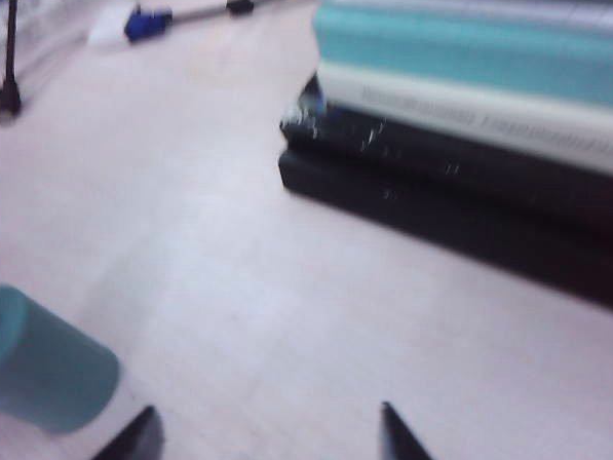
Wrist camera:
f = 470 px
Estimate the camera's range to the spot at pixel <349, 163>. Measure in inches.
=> 10
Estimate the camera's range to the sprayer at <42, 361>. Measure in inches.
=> 8
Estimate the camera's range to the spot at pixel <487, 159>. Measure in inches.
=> 8
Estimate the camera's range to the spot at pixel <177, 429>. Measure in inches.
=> 9
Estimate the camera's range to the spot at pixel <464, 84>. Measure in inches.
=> 8
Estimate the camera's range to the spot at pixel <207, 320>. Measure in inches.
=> 10
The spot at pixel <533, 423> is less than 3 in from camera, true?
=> No.
